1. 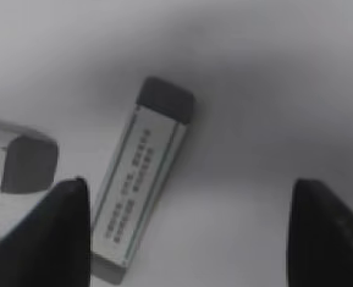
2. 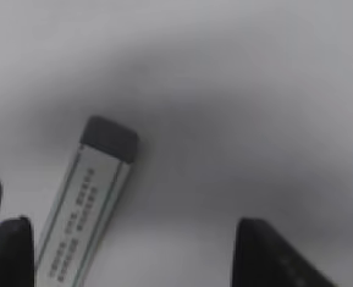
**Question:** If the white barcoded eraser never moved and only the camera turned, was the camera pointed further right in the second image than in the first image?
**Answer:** yes

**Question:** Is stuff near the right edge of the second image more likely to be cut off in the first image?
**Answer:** yes

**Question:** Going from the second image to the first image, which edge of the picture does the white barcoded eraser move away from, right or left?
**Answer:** left

